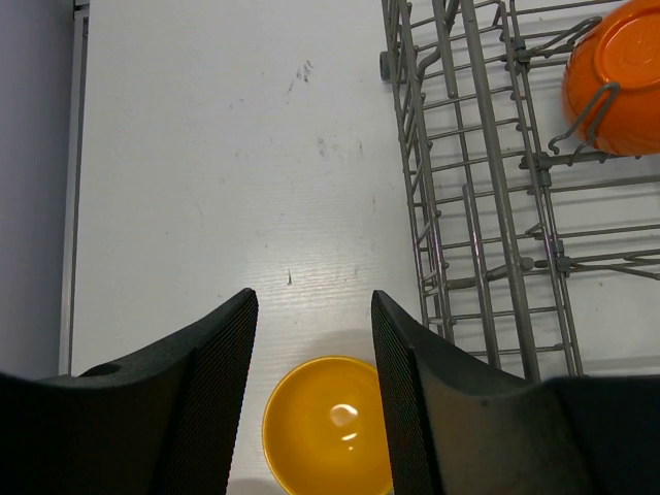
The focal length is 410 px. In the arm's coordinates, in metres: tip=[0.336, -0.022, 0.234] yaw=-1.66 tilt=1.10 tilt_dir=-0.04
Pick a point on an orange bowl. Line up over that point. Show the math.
Orange bowl: at (620, 52)
Where the gripper would land: (345, 321)
Error right in the image ≈ 0.191 m
Error up in the image ≈ 0.176 m
Image right, in the arm's axes = (cos(yaw), sin(yaw)) = (cos(-1.66), sin(-1.66)) = (-0.089, -0.996)
Image up, in the arm's axes = (-sin(yaw), cos(yaw)) = (0.996, -0.089)
Move = error right × image right + error up × image up = 0.191 × (-0.089, -0.996) + 0.176 × (0.996, -0.089) = (0.158, -0.206) m
Target = tip + move = (0.336, -0.022) + (0.158, -0.206) = (0.494, -0.228) m
Length of the move = √(0.158² + (-0.206)²) = 0.260 m
Lined up to begin with (within 0.02 m)? 0.260 ≥ 0.02, so no
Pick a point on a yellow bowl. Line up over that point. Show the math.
Yellow bowl: at (324, 438)
Where the gripper would land: (345, 321)
Error right in the image ≈ -0.015 m
Error up in the image ≈ -0.097 m
Image right, in the arm's axes = (cos(yaw), sin(yaw)) = (cos(-1.66), sin(-1.66)) = (-0.089, -0.996)
Image up, in the arm's axes = (-sin(yaw), cos(yaw)) = (0.996, -0.089)
Move = error right × image right + error up × image up = -0.015 × (-0.089, -0.996) + (-0.097) × (0.996, -0.089) = (-0.095, 0.024) m
Target = tip + move = (0.336, -0.022) + (-0.095, 0.024) = (0.241, 0.002) m
Length of the move = √((-0.095)² + 0.024²) = 0.098 m
Lined up to begin with (within 0.02 m)? 0.098 ≥ 0.02, so no
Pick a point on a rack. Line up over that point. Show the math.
Rack: at (461, 62)
Where the gripper would land: (345, 321)
Error right in the image ≈ 0.112 m
Error up in the image ≈ 0.248 m
Image right, in the arm's axes = (cos(yaw), sin(yaw)) = (cos(-1.66), sin(-1.66)) = (-0.089, -0.996)
Image up, in the arm's axes = (-sin(yaw), cos(yaw)) = (0.996, -0.089)
Move = error right × image right + error up × image up = 0.112 × (-0.089, -0.996) + 0.248 × (0.996, -0.089) = (0.237, -0.134) m
Target = tip + move = (0.336, -0.022) + (0.237, -0.134) = (0.573, -0.156) m
Length of the move = √(0.237² + (-0.134)²) = 0.272 m
Lined up to begin with (within 0.02 m)? 0.272 ≥ 0.02, so no
